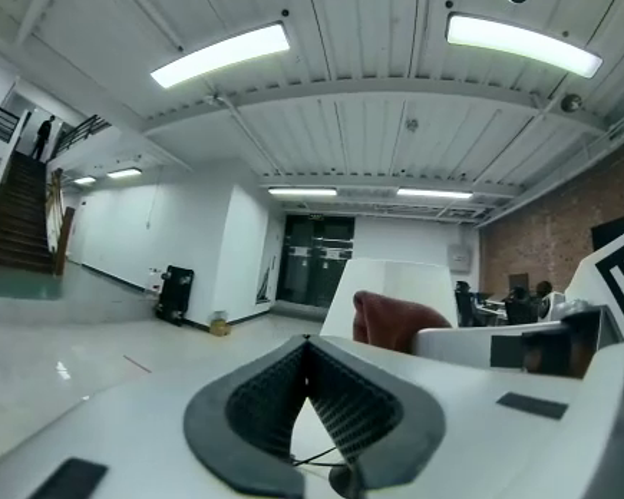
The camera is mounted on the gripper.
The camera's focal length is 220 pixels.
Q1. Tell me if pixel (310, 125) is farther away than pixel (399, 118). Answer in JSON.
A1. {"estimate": true}

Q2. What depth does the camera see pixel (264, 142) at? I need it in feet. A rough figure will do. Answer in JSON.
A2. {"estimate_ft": 9}

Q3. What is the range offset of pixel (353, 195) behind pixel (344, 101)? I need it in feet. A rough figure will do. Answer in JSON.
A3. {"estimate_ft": 8}

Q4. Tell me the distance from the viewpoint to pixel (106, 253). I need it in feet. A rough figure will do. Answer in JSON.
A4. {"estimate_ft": 12}

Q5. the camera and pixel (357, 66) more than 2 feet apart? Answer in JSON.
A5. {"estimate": true}

